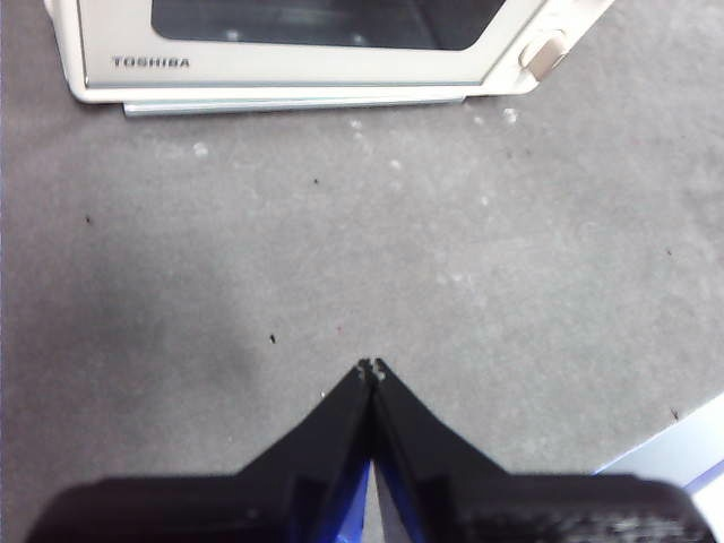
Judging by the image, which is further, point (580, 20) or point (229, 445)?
point (580, 20)

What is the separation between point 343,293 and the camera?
1.099 ft

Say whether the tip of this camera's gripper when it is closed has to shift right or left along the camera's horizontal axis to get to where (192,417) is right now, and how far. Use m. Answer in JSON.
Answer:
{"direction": "left", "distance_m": 0.094}

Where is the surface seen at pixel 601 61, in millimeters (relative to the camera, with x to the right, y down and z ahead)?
(260, -238, 582)

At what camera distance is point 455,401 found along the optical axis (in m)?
0.334

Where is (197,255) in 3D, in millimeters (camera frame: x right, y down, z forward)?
(-104, -10, 308)

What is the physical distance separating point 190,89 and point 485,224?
0.235 m

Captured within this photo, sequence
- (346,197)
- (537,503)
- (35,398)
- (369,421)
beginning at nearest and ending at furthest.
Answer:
(537,503)
(369,421)
(35,398)
(346,197)

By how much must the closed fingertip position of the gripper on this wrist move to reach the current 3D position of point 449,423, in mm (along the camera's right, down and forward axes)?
(49, 66, 202)

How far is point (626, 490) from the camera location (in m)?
0.054

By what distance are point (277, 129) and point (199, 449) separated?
222mm

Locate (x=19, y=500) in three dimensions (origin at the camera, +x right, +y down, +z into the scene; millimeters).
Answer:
(-157, 103, 230)

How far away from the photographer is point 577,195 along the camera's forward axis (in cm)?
46.8

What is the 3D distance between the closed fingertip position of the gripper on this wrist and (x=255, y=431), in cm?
17.9

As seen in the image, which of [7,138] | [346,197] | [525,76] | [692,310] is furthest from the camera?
[692,310]

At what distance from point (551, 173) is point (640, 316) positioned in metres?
0.145

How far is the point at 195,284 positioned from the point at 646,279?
0.379 metres

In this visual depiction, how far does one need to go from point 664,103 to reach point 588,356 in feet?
1.224

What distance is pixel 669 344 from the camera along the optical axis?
0.432 m

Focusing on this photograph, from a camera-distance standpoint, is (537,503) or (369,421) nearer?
(537,503)

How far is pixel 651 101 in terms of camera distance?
587 millimetres

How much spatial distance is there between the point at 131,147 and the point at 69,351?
0.433 feet

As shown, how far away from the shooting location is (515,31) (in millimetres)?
373

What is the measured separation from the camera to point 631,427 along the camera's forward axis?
1.249 ft

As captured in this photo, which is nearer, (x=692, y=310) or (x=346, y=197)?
(x=346, y=197)

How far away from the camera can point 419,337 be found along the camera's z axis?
0.343 m

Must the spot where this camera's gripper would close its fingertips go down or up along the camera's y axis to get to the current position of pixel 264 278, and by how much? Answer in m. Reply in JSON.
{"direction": "up", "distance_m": 0.025}
